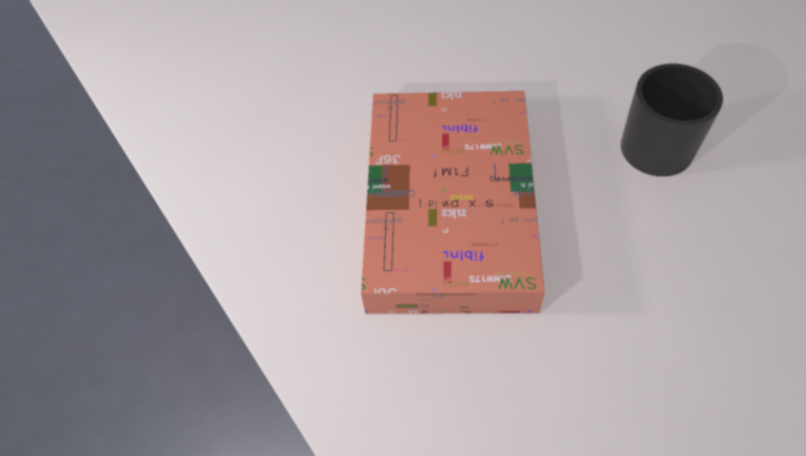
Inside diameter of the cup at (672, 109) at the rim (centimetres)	6 cm
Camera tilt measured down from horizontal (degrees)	57°
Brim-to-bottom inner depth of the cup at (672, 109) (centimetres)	6 cm
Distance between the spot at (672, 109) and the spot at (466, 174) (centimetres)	20 cm
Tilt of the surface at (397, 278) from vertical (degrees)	90°
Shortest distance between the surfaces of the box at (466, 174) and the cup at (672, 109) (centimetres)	9 cm
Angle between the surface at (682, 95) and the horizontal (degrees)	88°
